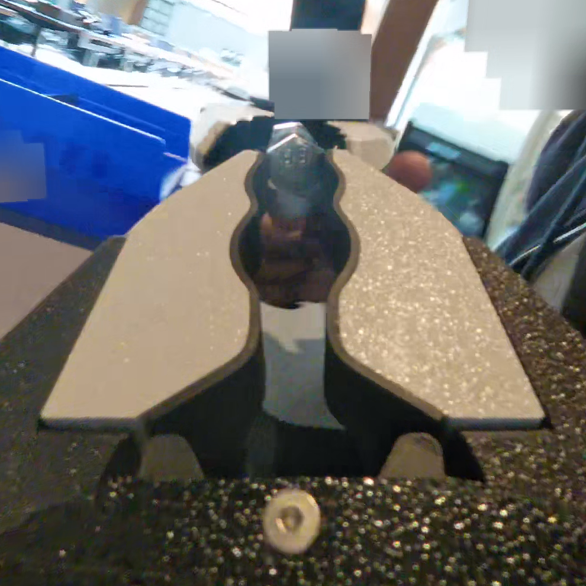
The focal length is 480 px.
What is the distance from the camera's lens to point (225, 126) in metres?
0.176

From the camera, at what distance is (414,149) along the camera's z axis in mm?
1709

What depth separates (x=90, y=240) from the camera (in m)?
0.404

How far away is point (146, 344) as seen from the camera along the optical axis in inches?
2.96

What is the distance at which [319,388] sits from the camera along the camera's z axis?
329 millimetres

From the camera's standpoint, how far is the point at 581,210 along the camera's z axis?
0.269 m

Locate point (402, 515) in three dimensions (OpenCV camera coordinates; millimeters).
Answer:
(11, 22, 55)

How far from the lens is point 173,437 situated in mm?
69

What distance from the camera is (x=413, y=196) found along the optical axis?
0.103 m

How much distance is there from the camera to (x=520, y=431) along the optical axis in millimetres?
66

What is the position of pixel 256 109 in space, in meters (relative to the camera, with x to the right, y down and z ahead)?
(-0.019, -0.096, 0.231)

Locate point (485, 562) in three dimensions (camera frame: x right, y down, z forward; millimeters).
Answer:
(19, 25, 52)
